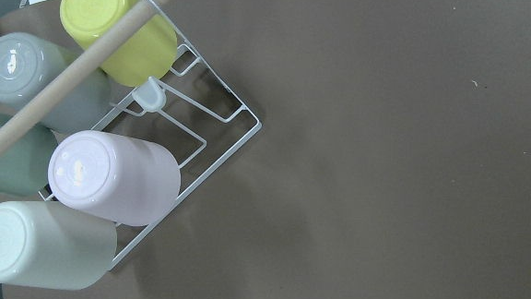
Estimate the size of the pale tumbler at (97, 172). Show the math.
Real span ≈ 9.9 cm
Edge pixels: (51, 161), (177, 192)
Span in pixels = √((177 − 51)² + (192 − 161)²) = 130 px
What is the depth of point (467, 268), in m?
0.405
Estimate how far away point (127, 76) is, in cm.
38.4
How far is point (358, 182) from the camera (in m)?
0.435
